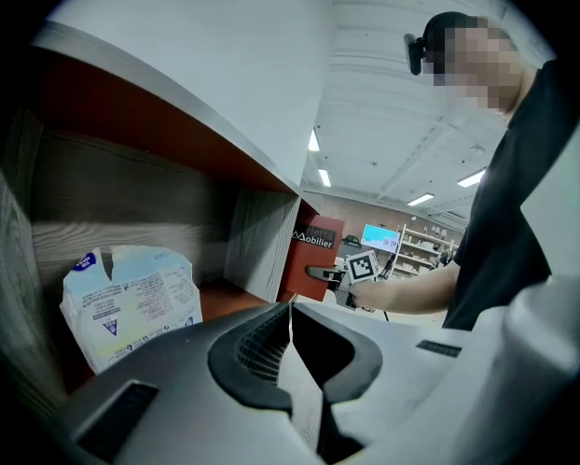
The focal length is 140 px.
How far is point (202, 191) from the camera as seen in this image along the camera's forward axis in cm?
20.6

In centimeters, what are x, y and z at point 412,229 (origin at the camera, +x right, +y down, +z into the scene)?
(411.3, -12.1, 386.1)

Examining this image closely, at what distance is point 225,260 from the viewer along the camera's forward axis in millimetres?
289

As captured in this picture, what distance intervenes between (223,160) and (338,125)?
262.4 centimetres

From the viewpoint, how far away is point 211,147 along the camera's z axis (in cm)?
9.1

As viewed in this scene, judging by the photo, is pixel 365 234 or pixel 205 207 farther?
pixel 365 234

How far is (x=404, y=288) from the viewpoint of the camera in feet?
0.958

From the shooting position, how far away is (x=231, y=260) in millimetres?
282

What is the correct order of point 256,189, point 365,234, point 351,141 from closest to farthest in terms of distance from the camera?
point 256,189 → point 351,141 → point 365,234

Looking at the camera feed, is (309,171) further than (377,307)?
Yes

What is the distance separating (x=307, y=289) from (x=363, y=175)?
13.046 ft

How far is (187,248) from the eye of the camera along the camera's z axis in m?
0.202

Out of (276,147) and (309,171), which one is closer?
(276,147)

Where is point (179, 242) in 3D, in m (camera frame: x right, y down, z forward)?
(-0.171, 0.015, 0.186)

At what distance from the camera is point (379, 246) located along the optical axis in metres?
4.210

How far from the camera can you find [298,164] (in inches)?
21.08

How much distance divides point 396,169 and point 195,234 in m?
3.757

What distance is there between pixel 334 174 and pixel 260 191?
166.05 inches

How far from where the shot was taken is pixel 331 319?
0.077 meters

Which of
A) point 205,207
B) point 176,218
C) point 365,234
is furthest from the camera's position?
point 365,234

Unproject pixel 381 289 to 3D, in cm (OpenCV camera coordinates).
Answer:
(23.6, 14.7, 31.0)

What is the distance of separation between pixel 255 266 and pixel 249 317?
7.43 inches

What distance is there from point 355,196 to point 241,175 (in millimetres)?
4822
